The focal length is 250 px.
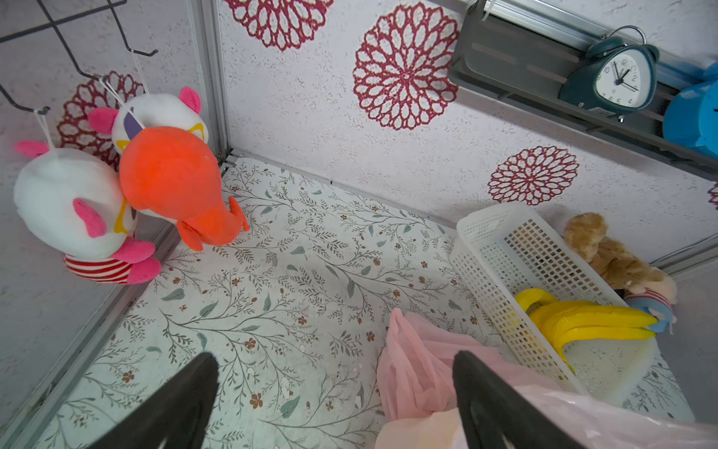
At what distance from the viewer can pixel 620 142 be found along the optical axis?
15.52 inches

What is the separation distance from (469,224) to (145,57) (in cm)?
62.6

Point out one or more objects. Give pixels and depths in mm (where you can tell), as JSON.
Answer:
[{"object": "basket", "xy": [502, 236], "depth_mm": 644}, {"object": "loose handle", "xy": [412, 369]}]

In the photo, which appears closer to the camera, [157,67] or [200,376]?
[200,376]

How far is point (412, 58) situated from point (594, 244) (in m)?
0.525

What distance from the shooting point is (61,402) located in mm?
322

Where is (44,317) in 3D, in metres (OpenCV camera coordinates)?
(-0.390, 0.118, 0.328)

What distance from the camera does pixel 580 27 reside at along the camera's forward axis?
34.6 cm

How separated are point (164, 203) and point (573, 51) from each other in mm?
576

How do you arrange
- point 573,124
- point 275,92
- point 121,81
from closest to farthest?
point 121,81
point 573,124
point 275,92

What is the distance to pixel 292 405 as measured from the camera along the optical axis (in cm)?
36.9

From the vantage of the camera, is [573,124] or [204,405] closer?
[204,405]

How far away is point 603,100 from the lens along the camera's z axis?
1.096ft

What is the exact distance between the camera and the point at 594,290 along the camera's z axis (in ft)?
1.785

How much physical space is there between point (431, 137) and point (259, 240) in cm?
41.5

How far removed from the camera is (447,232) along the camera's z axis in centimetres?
63.7

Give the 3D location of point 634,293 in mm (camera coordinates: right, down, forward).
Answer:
(666, 151, 569)

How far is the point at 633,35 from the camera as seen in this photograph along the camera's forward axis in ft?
1.163
